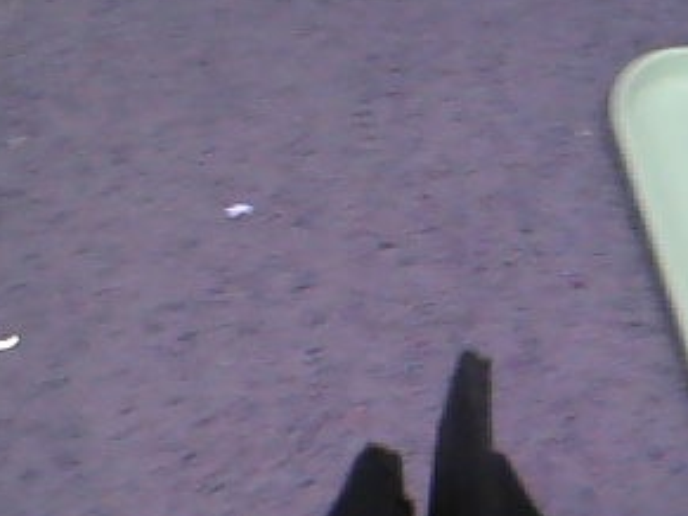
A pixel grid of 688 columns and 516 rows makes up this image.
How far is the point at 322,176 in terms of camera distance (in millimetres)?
391

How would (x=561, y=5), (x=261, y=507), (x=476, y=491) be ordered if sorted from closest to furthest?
1. (x=476, y=491)
2. (x=261, y=507)
3. (x=561, y=5)

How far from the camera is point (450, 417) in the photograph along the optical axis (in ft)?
0.423

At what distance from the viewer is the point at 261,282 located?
14.43 inches

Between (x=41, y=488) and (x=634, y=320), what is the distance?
0.186m

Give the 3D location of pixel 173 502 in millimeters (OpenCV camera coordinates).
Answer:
(-47, 68, 326)

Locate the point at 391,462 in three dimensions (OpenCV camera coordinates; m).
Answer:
(0.005, 0.021, 0.120)

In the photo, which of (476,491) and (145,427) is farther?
(145,427)

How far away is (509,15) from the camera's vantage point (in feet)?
1.441

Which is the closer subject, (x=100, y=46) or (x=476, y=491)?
(x=476, y=491)

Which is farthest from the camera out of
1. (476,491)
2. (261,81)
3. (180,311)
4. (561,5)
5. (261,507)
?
(561,5)

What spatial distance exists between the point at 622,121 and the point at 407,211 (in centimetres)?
8.2

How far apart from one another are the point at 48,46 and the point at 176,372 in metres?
0.136

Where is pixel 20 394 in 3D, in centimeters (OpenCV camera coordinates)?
(-9.2, 3.9, 34.1)

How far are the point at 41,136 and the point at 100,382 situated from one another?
3.72 inches

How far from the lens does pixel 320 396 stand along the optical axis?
34.6cm

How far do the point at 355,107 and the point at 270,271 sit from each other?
0.075m

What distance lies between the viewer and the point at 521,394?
1.150ft

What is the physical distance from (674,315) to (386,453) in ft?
0.836

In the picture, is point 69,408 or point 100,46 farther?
point 100,46

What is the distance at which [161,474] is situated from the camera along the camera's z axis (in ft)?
1.083

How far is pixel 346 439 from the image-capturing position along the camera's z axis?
1.112 feet

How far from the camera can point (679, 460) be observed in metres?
0.341
